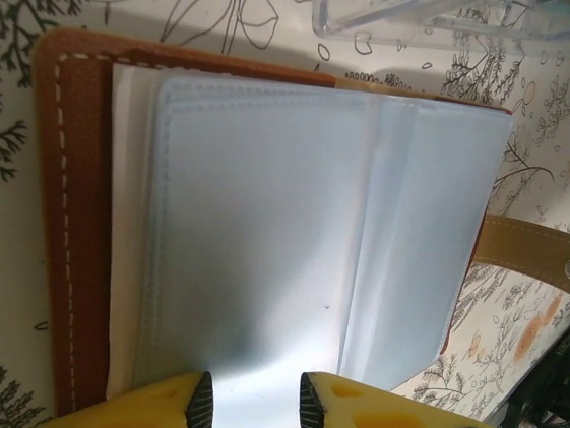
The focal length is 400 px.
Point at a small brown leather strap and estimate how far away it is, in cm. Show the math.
Location: (532, 249)
Edge pixels: (521, 272), (536, 224)
Apparent size = sqrt((536 - 521)**2 + (272 - 224)**2) = 50 px
Real size ~ 2.1 cm
Distance = focal length * real size / apparent size = 400 * 2.1 / 50 = 16.8 cm
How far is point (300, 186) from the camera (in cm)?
9.1
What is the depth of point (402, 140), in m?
0.110
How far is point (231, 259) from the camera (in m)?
0.086
